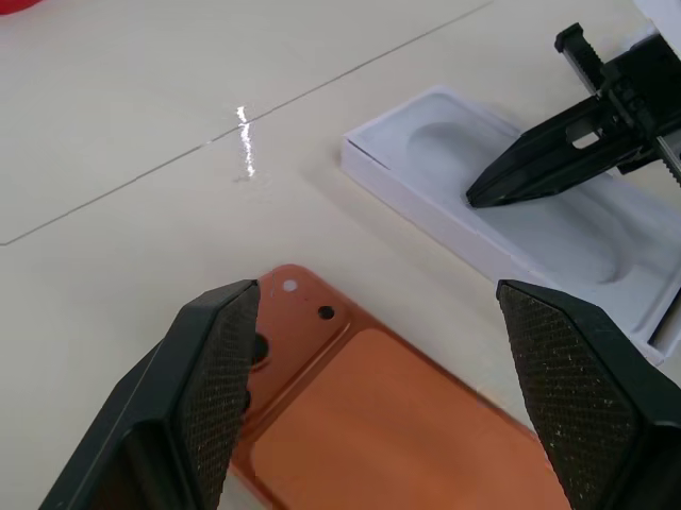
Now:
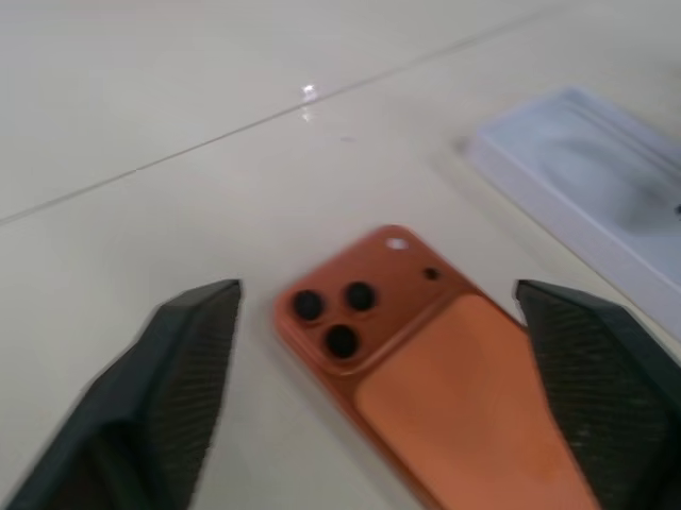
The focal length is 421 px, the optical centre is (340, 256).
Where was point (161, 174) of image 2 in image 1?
[16, 248]
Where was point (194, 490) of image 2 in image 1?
on the gripper
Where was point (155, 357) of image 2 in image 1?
on the gripper
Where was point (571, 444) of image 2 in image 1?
on the gripper
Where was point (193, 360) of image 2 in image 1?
on the gripper
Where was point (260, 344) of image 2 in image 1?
hidden
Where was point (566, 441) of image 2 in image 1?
on the gripper
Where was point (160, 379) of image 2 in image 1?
on the gripper
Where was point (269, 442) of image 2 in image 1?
out of view
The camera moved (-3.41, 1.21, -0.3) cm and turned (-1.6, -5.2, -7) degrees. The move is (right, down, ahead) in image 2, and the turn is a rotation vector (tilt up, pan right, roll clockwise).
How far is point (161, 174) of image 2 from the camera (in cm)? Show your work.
In image 1: (16, 248)
Lens distortion: small
Without the rotation = (16, 248) rotated by (1.6, 5.2, 7) degrees = (76, 202)
Shift in x = 76 − 161 = -85 px
Pixels from centre = 76 − 340 = -264 px
Depth = (focal length × move right − pixels from centre × move ahead) / shift = (421 × (-3.41) − (-264) × (-0.3)) / (-85) = (-1435.61 − 79.2) / (-85) = -1514.81 / (-85) = 17.8 cm
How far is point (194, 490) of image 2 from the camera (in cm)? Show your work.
In image 1: it moves with the camera, so can't triangulate
Depth ≈ 7.2 cm
